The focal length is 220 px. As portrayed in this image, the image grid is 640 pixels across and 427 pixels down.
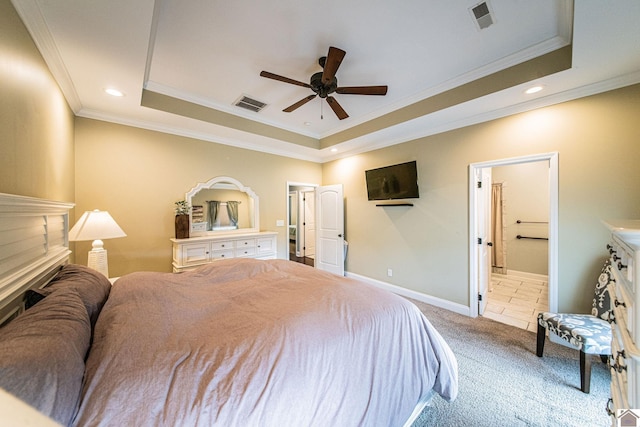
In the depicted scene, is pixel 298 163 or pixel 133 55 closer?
pixel 133 55

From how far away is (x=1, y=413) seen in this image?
516mm

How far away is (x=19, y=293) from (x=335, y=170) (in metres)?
4.28

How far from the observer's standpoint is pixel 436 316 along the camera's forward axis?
2.93 m

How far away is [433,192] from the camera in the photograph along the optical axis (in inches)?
129

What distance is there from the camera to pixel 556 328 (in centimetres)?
190

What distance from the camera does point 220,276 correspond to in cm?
195

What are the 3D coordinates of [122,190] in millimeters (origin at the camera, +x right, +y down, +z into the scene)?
(-2545, -296, 2850)

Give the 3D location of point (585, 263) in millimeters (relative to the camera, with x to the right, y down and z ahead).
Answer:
(2661, 501, 2217)

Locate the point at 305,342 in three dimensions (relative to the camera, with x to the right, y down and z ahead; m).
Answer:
(-0.07, 0.63, 1.09)

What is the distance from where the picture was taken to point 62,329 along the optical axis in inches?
33.2

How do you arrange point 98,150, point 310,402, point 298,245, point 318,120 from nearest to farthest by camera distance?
point 310,402, point 98,150, point 318,120, point 298,245

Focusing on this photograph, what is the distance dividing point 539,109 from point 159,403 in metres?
3.87

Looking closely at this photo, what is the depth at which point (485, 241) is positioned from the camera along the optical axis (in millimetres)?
3170

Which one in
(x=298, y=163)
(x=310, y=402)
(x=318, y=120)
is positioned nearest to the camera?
(x=310, y=402)

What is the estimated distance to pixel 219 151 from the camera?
3.63m

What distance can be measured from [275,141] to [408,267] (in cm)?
305

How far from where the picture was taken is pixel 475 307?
2900 mm

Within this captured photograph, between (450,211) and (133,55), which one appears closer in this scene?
(133,55)

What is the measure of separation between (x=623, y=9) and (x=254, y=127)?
3570mm

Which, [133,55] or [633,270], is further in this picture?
[133,55]

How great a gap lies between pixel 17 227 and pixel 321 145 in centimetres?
379

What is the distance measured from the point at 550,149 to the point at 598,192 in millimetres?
585
